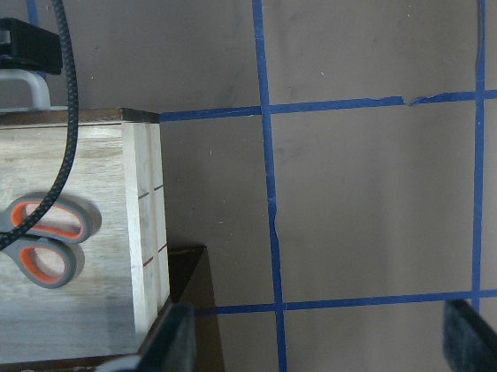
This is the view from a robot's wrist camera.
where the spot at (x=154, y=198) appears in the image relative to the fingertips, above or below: Above.
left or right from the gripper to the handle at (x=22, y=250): Left.
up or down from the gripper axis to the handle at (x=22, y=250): Down.
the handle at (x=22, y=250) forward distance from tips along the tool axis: 183 mm.
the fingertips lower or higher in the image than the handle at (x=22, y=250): Lower.
